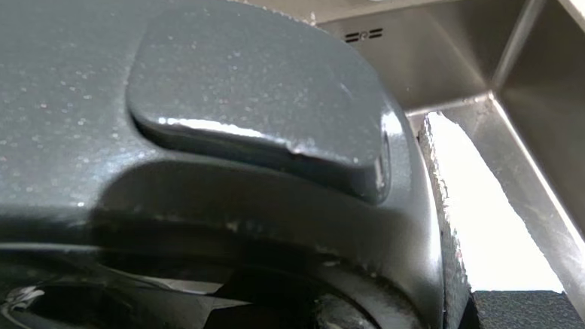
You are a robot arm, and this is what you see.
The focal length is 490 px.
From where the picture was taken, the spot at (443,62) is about 26 inches away.
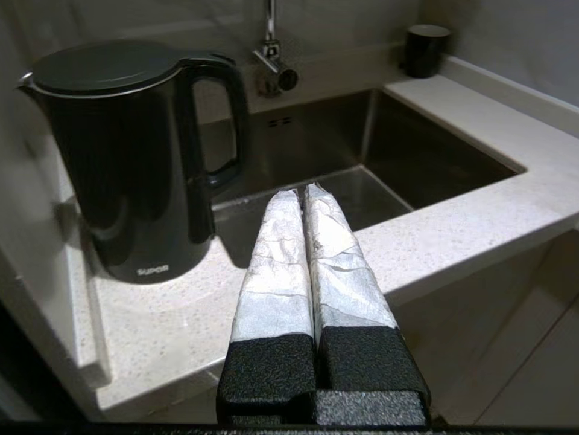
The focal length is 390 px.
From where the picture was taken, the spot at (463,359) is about 32 inches away.
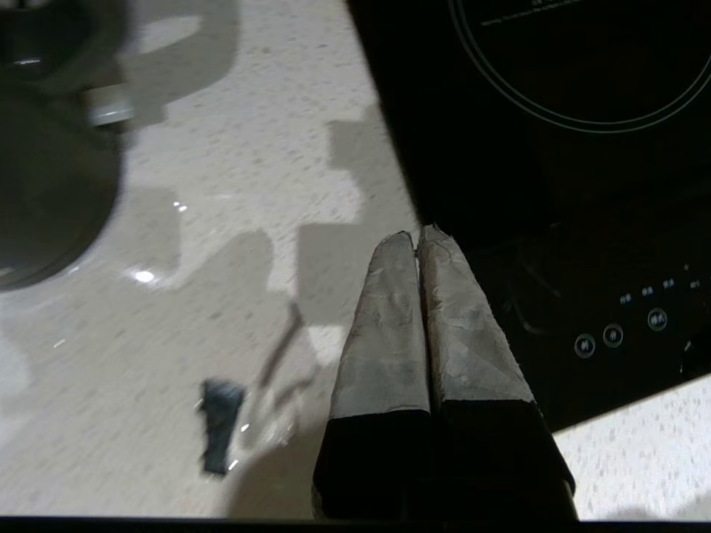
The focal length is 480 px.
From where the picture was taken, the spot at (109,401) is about 11 inches away.
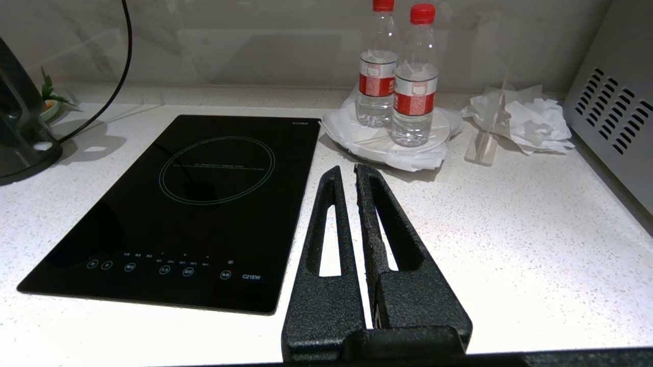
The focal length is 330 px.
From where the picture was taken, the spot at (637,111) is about 18 inches away.
